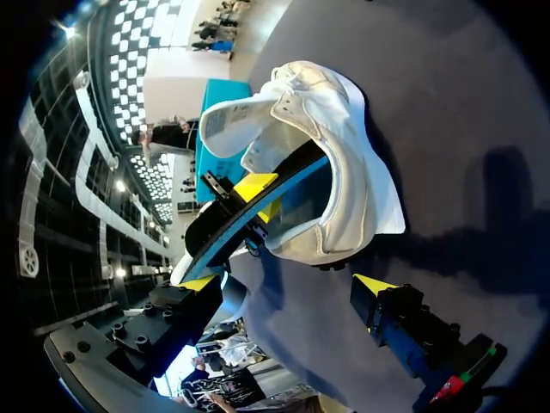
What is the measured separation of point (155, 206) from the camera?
6.06 m

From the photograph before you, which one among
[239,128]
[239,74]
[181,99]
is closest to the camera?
[239,128]

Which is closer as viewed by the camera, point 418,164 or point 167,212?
point 418,164

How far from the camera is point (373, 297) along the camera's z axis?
76mm

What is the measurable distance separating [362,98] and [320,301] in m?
0.30

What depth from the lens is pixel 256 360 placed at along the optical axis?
2.85 metres

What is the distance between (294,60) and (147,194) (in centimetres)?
796.1

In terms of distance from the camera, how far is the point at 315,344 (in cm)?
28.0

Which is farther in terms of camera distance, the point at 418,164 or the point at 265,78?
the point at 265,78

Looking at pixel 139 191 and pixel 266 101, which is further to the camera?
pixel 139 191

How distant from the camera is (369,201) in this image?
0.13 m

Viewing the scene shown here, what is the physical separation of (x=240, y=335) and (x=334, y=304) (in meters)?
4.02

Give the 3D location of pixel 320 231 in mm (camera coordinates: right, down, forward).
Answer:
(22, 13, 116)

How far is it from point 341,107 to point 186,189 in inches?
297.13

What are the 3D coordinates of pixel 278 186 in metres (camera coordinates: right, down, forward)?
(-0.006, -0.018, 0.129)

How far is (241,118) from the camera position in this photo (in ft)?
0.46

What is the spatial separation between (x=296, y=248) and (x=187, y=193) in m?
7.58

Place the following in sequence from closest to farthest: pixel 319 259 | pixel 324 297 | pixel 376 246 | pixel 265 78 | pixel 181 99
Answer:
pixel 319 259 < pixel 376 246 < pixel 324 297 < pixel 265 78 < pixel 181 99

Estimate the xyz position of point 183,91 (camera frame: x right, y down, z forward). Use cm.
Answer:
(-286.5, -331.8, 358.2)

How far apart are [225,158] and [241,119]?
33.4 cm

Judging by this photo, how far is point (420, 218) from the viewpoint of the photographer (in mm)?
135

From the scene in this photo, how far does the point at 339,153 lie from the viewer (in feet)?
0.39

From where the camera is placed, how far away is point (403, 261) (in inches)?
5.96
